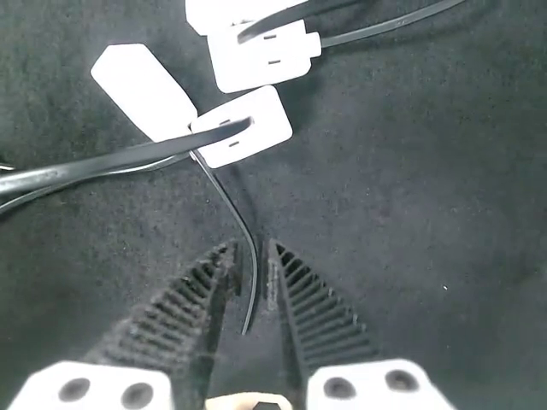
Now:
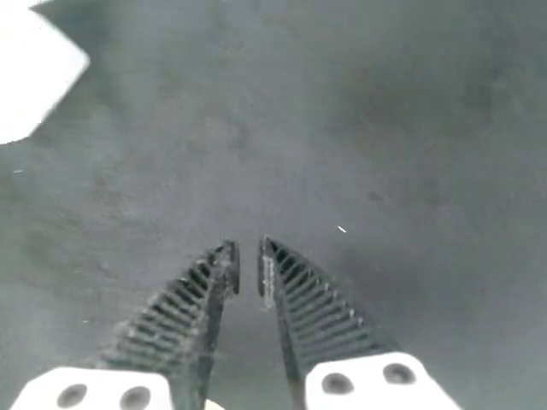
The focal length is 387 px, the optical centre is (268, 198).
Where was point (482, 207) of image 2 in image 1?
out of view
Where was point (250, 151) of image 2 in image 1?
[384, 210]
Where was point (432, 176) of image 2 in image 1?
[526, 247]
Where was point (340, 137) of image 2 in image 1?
[457, 208]
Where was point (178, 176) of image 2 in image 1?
[323, 222]
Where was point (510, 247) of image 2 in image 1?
out of view
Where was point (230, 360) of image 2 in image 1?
hidden
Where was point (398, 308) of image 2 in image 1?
[483, 353]
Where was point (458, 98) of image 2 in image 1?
out of view
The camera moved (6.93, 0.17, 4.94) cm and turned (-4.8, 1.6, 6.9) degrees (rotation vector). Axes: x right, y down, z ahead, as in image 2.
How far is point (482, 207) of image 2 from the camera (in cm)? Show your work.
Match in image 1: out of view, so can't triangulate
Depth by eye: about 19.5 cm
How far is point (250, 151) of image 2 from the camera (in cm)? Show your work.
Match in image 1: (384, 210)
Lens distortion: small
With the camera's turn undone = (384, 210) rotated by (4.8, -1.6, -6.9) degrees = (371, 164)
Shift in x = 371 - 250 = 121 px
Pixels from centre = 371 - 268 = 103 px
Depth = (focal length * move right - pixels from centre * move ahead) / shift = (387 * 6.93 - 103 * 4.94) / 121 = (2681.91 - 508.82) / 121 = 2173.09 / 121 = 18.0 cm
